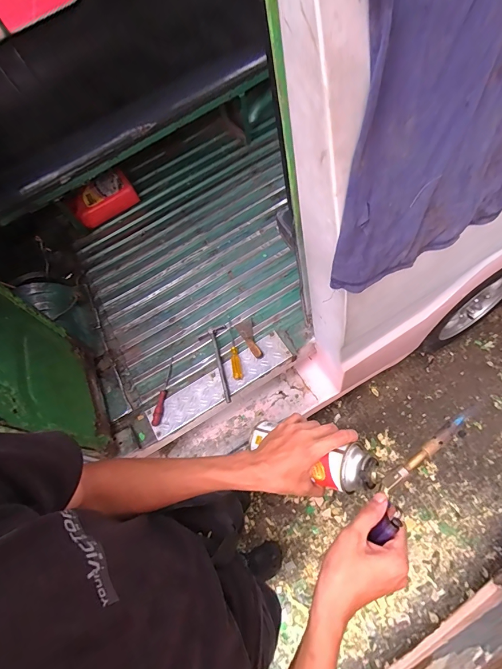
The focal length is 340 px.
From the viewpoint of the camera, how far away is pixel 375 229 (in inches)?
20.06

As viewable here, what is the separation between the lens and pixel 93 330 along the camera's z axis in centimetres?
117.7

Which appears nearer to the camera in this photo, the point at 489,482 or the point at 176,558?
the point at 176,558

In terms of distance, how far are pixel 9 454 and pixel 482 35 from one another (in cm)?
63.0

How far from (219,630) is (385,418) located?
119.8cm

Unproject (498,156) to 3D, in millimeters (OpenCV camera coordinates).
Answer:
(379, -272, 523)

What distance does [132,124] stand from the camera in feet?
3.972

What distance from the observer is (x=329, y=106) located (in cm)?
37.0

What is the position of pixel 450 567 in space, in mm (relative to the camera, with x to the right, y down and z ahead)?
(673, 790, 1147)

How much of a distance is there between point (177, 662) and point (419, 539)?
3.966ft

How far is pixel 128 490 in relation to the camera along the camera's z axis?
0.422m

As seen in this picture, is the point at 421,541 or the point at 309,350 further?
the point at 421,541

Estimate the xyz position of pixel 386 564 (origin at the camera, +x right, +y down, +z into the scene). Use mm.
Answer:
(138, 235, 346)

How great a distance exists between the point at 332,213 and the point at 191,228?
3.115 ft

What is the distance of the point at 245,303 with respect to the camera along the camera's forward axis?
1.133 metres

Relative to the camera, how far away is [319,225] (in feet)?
1.836

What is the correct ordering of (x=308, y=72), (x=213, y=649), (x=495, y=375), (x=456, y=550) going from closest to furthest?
1. (x=213, y=649)
2. (x=308, y=72)
3. (x=456, y=550)
4. (x=495, y=375)

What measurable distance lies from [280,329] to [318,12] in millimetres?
801

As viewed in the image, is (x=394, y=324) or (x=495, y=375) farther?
(x=495, y=375)

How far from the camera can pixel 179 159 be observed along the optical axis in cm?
153.6

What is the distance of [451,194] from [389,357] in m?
0.588

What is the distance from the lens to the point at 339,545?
358 millimetres

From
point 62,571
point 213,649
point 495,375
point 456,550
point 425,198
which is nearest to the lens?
point 62,571
